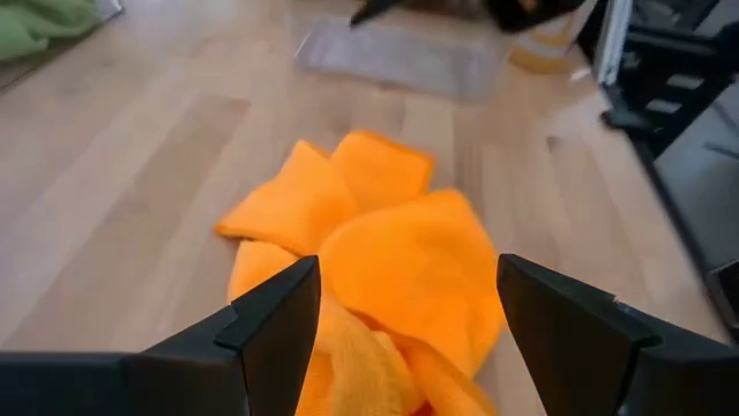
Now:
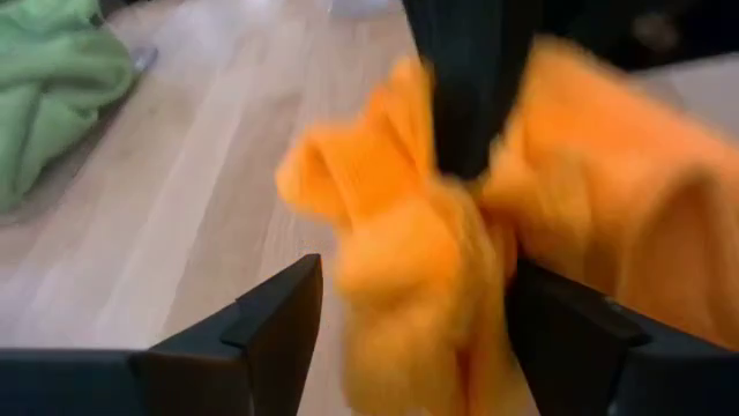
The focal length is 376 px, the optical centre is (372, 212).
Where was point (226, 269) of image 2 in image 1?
[151, 215]
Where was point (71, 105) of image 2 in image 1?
[26, 25]
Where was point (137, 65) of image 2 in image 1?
[102, 16]
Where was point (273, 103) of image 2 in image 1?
[223, 103]
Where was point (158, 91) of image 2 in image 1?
[116, 48]
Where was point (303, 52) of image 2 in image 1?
[260, 73]
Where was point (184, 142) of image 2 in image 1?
[133, 103]
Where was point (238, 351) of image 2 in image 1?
on the gripper
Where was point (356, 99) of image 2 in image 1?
[290, 127]
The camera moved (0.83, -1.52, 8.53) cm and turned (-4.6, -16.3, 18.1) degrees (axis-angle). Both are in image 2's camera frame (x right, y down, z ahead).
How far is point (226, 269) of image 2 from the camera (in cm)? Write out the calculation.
In image 1: (151, 215)
Lens distortion: small
Corrected for the turn = (151, 215) rotated by (4.6, 16.3, -18.1) degrees = (282, 232)
Parallax in x = 282 - 226 = 56 px
Pixels from centre = 282 - 372 = -90 px
Depth = (focal length * move right - pixels from centre * move ahead) / parallax = (376 * 0.83 - (-90) * 8.53) / 56 = (312.08 - (-767.7)) / 56 = 1079.78 / 56 = 19.3 cm
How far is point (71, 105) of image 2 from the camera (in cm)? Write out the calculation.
In image 1: (26, 25)
Lens distortion: small
Corrected for the turn = (26, 25) rotated by (4.6, 16.3, -18.1) degrees = (143, 112)
Parallax in x = 143 - 71 = 72 px
Pixels from centre = 143 - 372 = -229 px
Depth = (focal length * move right - pixels from centre * move ahead) / parallax = (376 * 0.83 - (-229) * 8.53) / 72 = (312.08 - (-1953.37)) / 72 = 2265.45 / 72 = 31.5 cm
